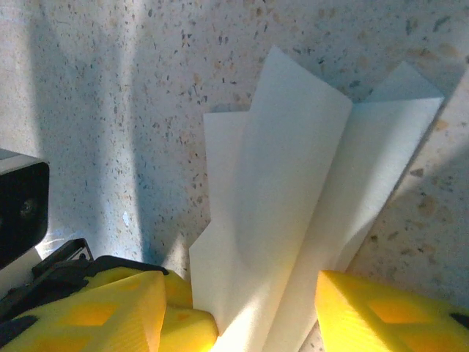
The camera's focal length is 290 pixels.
**Question:** what's the side-to-side gap from the fingers to the folded paper near x=294, y=213
**Answer:** Maybe 1.8 centimeters to the right.

**Question:** how far ahead along the gripper direction is the folded paper near x=294, y=213
**Answer:** It's 1.3 centimeters.

**Question:** image from the wrist: is it up or down to get on the folded paper near x=294, y=213
**Answer:** Direction: up.

